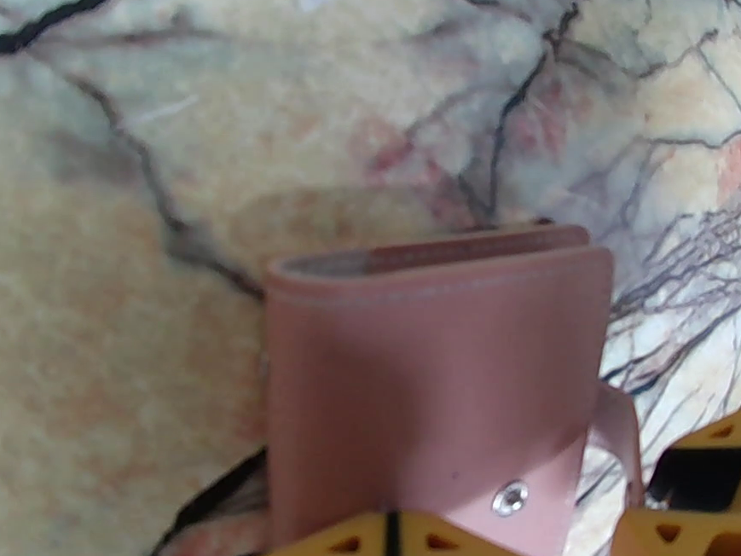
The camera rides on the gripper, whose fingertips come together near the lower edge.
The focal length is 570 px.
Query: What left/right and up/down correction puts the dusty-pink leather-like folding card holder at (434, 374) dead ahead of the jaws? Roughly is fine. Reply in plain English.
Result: The in-plane displacement between the gripper axis and the dusty-pink leather-like folding card holder amounts to 0 inches to the right and 1 inch up.
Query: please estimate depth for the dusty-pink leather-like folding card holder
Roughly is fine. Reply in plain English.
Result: The dusty-pink leather-like folding card holder has a depth from the camera of 3 inches.
